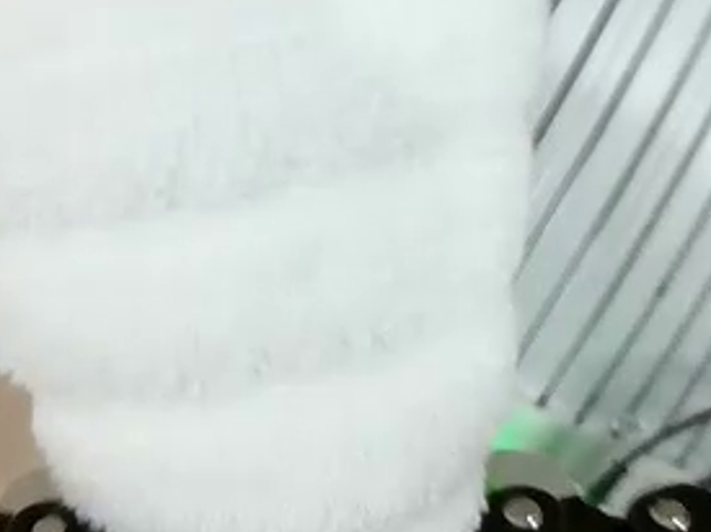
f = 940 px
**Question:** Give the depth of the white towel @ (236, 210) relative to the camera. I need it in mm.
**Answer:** 82 mm

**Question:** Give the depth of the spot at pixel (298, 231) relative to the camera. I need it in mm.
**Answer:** 85 mm

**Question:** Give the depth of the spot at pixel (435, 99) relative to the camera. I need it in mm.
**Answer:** 86 mm

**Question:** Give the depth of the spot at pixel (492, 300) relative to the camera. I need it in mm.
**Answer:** 101 mm

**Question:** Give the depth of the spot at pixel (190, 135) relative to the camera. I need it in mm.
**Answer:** 79 mm

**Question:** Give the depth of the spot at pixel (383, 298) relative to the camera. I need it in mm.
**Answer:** 91 mm

